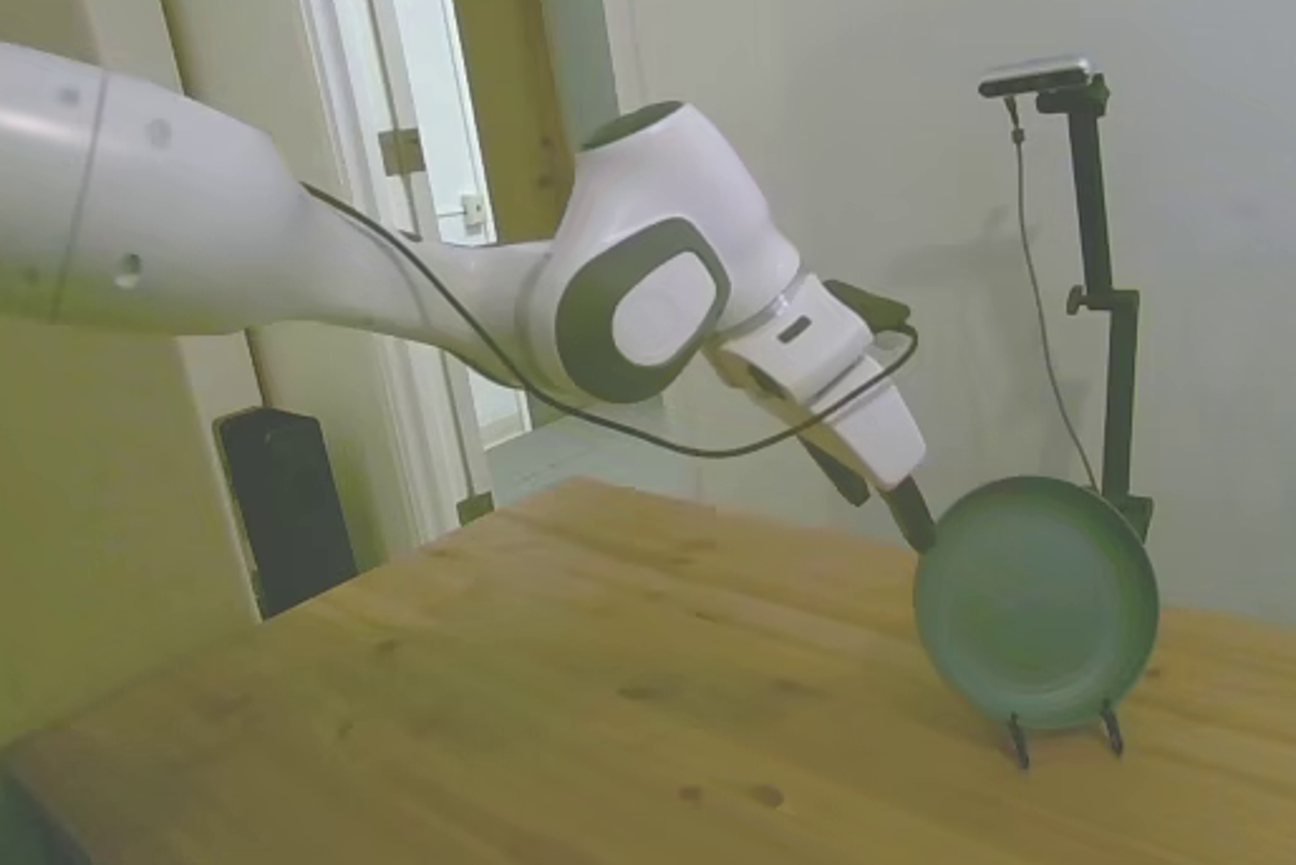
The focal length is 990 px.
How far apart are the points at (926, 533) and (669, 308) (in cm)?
26.7
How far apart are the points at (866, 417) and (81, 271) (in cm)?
39.3
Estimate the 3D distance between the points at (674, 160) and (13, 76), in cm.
30.1
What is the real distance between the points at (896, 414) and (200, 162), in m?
0.382
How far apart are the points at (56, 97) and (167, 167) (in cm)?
4.4
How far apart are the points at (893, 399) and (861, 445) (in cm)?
3.3
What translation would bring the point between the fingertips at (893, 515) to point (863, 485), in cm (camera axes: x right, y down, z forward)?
-1.7, -1.8, 3.2
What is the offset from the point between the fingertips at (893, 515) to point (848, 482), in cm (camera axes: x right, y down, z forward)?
-3.0, -2.1, 2.6
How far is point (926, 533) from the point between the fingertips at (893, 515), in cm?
4.9
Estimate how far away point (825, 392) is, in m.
0.582
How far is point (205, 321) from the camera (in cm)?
43.5
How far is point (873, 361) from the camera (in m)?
0.585
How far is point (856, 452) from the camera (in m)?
0.584
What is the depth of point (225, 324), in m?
0.443
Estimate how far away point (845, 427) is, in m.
0.578
